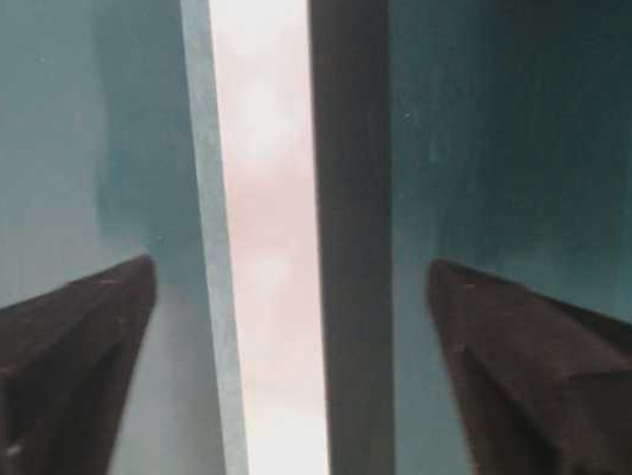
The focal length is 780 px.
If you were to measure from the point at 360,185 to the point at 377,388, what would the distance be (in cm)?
5.0

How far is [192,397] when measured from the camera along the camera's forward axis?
18.5 cm

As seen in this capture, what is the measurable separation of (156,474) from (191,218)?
0.226 ft

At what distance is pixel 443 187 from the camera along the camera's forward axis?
166 mm

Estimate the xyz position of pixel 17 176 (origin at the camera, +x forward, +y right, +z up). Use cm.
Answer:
(16.7, -6.5, 1.3)

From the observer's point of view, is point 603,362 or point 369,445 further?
point 369,445

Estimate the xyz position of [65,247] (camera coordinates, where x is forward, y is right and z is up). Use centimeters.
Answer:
(17.3, -5.6, -0.2)

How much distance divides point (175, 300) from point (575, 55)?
0.10 meters

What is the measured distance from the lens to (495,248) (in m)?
0.17

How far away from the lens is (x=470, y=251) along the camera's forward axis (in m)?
0.17

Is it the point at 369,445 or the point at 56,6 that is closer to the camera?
the point at 56,6

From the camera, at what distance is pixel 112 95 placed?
161 millimetres

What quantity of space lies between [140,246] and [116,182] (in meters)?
0.01

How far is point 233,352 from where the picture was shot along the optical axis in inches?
6.99

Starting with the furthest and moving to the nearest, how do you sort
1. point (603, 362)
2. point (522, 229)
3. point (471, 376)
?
1. point (522, 229)
2. point (471, 376)
3. point (603, 362)

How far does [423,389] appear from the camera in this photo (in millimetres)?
182

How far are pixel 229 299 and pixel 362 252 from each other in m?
0.03

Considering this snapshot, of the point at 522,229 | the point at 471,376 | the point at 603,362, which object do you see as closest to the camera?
the point at 603,362

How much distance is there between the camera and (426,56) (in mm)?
157

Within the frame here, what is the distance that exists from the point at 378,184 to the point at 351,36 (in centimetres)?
3.2

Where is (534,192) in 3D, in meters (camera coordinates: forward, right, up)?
(0.165, 0.046, 0.009)

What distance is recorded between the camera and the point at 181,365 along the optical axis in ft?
0.60

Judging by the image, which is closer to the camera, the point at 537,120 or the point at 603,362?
the point at 603,362
